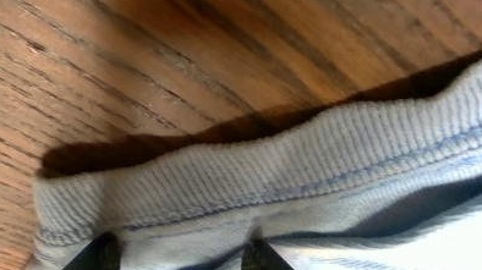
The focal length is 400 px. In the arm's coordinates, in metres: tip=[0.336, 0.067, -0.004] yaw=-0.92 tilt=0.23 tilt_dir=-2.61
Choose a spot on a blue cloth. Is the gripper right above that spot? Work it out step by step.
Blue cloth: pixel (404, 200)
Where the gripper would land: (179, 246)
Gap right in the picture ≈ 0.049 m
Gap up in the picture ≈ 0.018 m
Picture right, in the arm's axes = (cos(yaw), sin(yaw)) = (cos(-0.92), sin(-0.92)) = (0.606, -0.796)
Picture up, in the arm's axes = (-sin(yaw), cos(yaw)) = (0.796, 0.606)
Move = gap right × picture right + gap up × picture up = 0.049 × (0.606, -0.796) + 0.018 × (0.796, 0.606) = (0.044, -0.028) m
Target = tip + move = (0.336, 0.067) + (0.044, -0.028) = (0.380, 0.039) m
Length of the move = √(0.044² + (-0.028)²) = 0.052 m
Lined up (within 0.02 m)? 0.052 ≥ 0.02, so no
